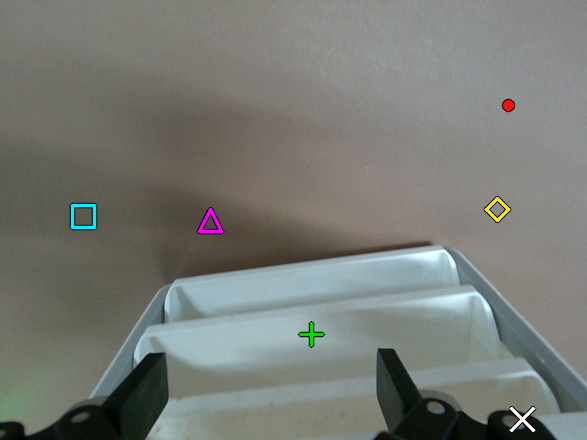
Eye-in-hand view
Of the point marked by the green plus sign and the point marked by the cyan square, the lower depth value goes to the point marked by the green plus sign.
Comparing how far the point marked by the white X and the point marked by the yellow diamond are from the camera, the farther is the point marked by the yellow diamond.
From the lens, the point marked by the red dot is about 11 inches away.
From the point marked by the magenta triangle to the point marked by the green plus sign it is 5 inches.
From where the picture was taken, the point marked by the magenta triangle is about 12 inches away.
